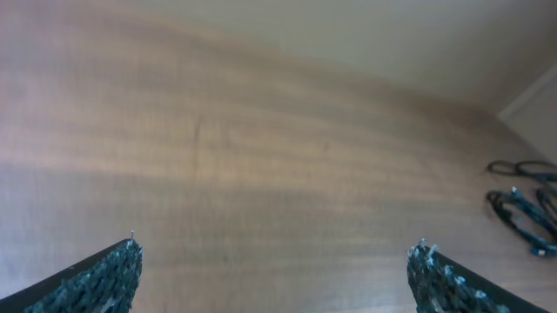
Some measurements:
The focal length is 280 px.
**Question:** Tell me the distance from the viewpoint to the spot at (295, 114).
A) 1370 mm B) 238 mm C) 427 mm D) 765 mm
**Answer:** C) 427 mm

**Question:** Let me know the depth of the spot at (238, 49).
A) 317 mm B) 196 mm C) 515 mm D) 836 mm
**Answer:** C) 515 mm

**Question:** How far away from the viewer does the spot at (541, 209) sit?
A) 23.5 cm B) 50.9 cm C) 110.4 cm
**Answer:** B) 50.9 cm

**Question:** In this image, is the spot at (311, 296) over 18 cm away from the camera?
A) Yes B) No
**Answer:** A) Yes

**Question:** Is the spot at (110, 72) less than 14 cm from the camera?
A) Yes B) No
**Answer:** B) No

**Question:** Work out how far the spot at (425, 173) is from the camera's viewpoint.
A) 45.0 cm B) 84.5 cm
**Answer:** A) 45.0 cm

